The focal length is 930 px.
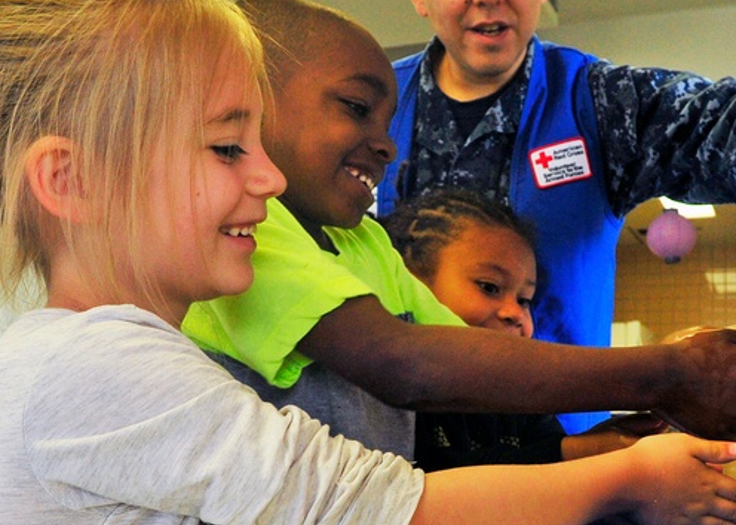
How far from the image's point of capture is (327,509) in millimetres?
545

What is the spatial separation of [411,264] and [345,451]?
638 mm

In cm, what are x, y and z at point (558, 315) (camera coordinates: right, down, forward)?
(27, 8, 131)

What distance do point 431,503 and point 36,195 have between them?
14.2 inches

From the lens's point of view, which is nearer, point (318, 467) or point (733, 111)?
point (318, 467)

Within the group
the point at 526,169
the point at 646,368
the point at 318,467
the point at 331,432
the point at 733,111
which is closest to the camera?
the point at 318,467

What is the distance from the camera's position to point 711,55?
11.2 ft

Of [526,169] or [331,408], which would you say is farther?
[526,169]

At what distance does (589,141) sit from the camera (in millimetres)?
1316

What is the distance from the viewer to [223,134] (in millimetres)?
721

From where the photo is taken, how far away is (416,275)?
119 centimetres

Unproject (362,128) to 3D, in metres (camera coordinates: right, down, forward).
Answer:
(0.00, -0.13, 0.90)

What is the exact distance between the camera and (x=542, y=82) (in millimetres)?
1379

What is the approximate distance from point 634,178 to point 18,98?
84 cm

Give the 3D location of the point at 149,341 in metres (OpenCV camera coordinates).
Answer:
(-0.13, 0.05, 0.59)

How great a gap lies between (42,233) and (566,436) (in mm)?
589

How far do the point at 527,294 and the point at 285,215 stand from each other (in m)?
0.48

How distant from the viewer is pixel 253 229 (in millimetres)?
749

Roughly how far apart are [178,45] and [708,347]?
1.48 feet

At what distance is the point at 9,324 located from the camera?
76 centimetres

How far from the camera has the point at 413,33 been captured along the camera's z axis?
3504 mm

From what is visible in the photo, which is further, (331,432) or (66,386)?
(331,432)

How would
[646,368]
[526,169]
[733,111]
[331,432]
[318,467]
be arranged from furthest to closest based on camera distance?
[526,169], [733,111], [331,432], [646,368], [318,467]
